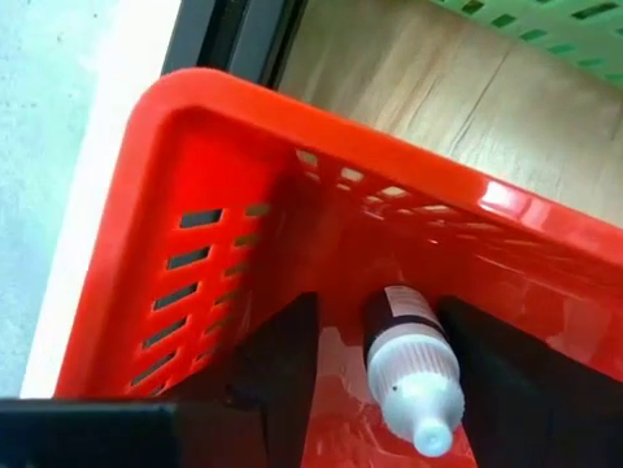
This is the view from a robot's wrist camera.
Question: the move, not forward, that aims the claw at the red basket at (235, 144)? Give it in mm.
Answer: Left 27 millimeters, up 47 millimeters.

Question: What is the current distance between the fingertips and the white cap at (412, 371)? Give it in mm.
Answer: 38 millimeters.

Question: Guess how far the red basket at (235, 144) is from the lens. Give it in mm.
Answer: 66 millimeters.

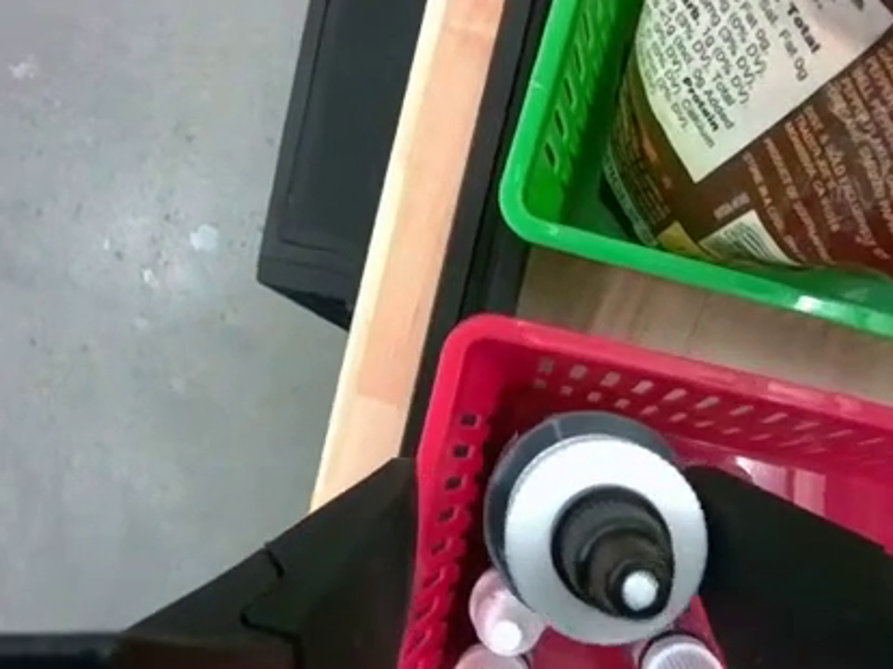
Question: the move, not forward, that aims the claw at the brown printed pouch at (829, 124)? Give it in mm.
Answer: Right 42 millimeters, up 54 millimeters.

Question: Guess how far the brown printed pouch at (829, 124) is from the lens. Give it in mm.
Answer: 105 millimeters.

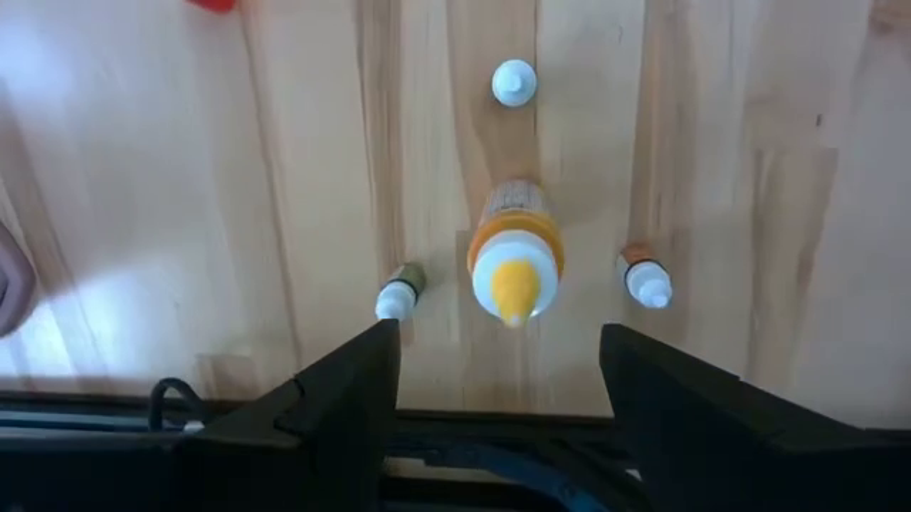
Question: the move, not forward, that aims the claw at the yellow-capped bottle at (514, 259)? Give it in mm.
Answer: Right 7 millimeters, up 7 millimeters.

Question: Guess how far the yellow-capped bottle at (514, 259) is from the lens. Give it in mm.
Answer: 141 millimeters.

